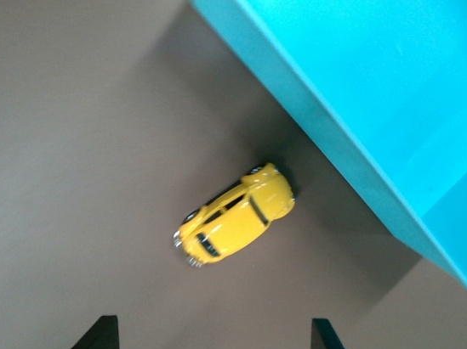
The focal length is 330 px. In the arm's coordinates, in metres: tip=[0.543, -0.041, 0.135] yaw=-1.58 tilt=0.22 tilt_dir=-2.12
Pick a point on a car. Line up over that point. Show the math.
Car: at (217, 229)
Spot straight below the gripper: (198, 245)
Error right in the image ~ 0.015 m
Error up in the image ~ 0.014 m
Image right, in the arm's axes = (cos(yaw), sin(yaw)) = (cos(-1.58), sin(-1.58)) = (-0.009, -1.000)
Image up, in the arm's axes = (-sin(yaw), cos(yaw)) = (1.000, -0.009)
Move = error right * image right + error up * image up = 0.015 * (-0.009, -1.000) + 0.014 * (1.000, -0.009) = (0.014, -0.015) m
Target = tip + move = (0.543, -0.041) + (0.014, -0.015) = (0.557, -0.056) m
Distance to move = sqrt(0.014**2 + (-0.015)**2) = 0.021 m
Already lined up (within 0.02 m)? 0.021 >= 0.02, so no
